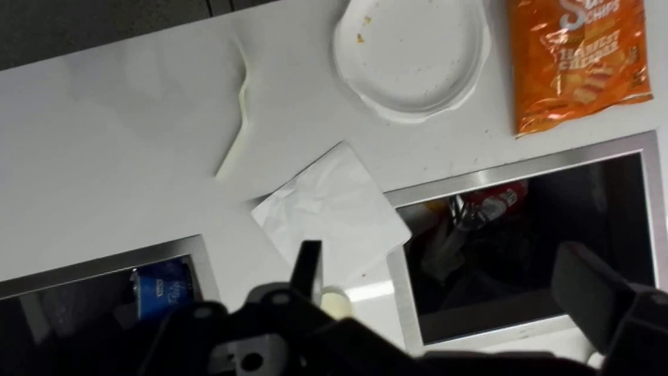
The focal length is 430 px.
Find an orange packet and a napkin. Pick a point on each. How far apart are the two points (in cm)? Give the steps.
Orange packet: pixel (582, 65), depth ≈ 37.5 cm
Napkin: pixel (335, 206), depth ≈ 43.8 cm
Offset across the image ≈ 24.9 cm
Depth offset = 43.8 − 37.5 = 6.3 cm
Straight-line distance = √(offset across the image² + depth offset²) = √(24.9² + 6.3²) = 25.7 cm
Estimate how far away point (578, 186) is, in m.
0.602
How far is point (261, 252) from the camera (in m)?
0.447
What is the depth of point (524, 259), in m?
0.792
